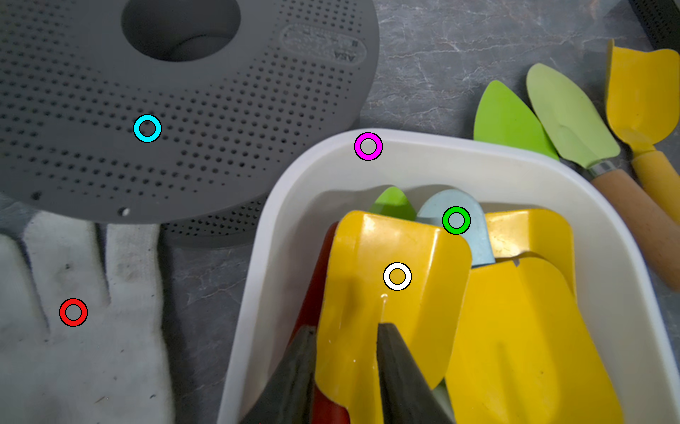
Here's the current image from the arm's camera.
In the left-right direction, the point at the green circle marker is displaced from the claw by 6 cm right.
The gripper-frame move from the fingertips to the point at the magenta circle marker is 1 cm right, 6 cm up and 4 cm forward.
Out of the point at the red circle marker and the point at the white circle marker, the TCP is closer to the point at the white circle marker.
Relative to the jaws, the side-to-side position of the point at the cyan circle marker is 8 cm left.
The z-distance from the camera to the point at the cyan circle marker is 10 cm.
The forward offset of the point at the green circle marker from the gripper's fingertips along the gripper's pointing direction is 5 cm.
